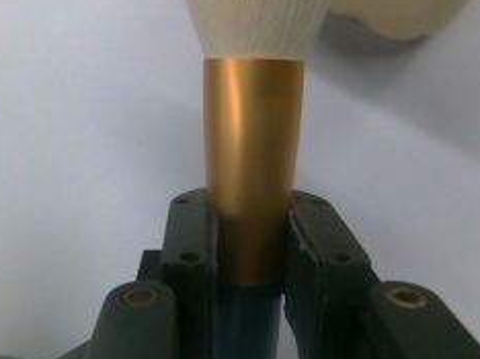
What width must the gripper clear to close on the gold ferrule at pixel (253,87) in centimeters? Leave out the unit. 1.6
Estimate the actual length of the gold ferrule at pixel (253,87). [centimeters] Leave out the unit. 4.3
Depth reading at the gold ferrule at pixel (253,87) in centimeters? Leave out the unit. 7.4
